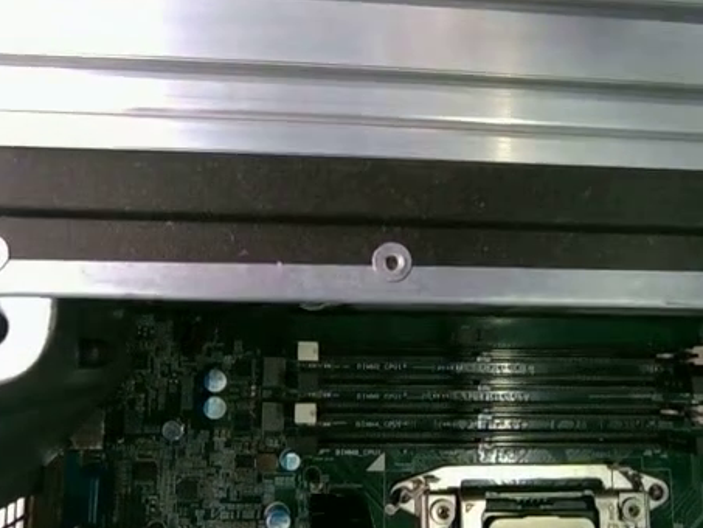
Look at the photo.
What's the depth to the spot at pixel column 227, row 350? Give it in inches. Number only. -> 8.6
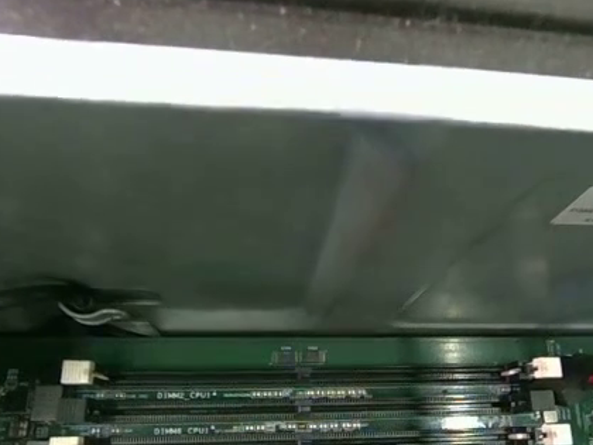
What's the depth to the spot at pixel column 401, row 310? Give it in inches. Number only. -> 6.1
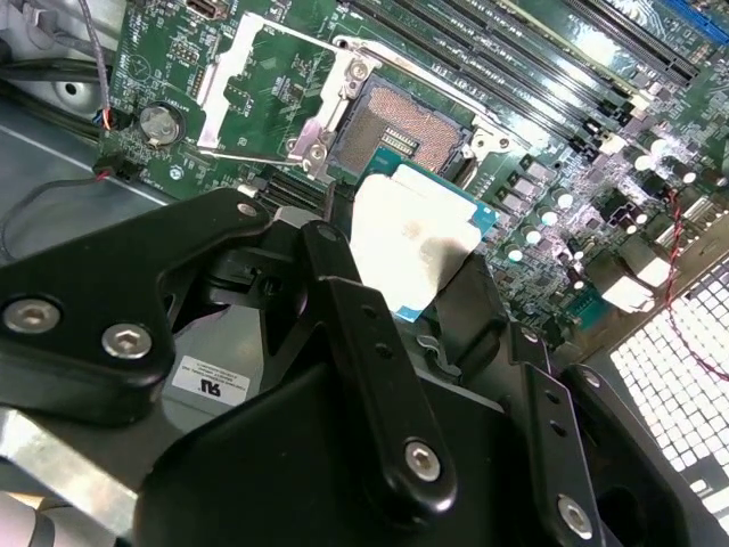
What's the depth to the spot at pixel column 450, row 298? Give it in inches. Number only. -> 6.0
